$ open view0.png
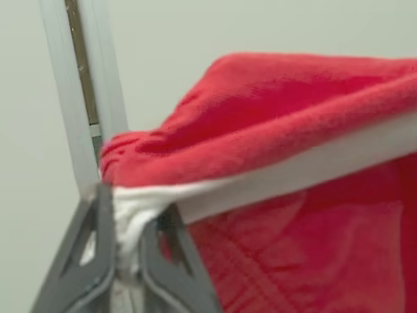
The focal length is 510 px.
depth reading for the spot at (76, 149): 63.0 cm
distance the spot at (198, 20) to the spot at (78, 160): 26.3 cm
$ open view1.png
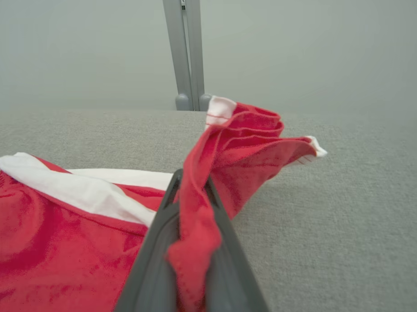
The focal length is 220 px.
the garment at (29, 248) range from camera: 14.4 cm
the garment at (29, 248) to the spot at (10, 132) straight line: 25.9 cm
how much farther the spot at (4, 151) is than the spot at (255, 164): 13.1 cm
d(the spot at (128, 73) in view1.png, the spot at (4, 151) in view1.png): 39.1 cm
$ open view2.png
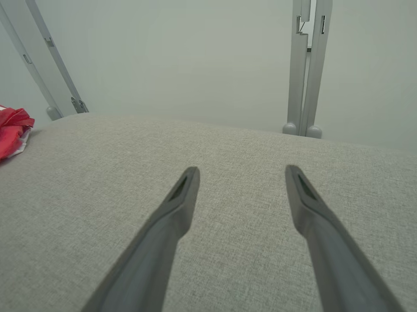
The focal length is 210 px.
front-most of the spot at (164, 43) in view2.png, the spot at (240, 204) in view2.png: the spot at (240, 204) in view2.png
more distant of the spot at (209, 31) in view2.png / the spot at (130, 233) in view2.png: the spot at (209, 31) in view2.png
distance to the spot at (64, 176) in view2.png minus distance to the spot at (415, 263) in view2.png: 16.5 cm
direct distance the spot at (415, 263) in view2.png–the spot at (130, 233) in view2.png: 22.9 cm
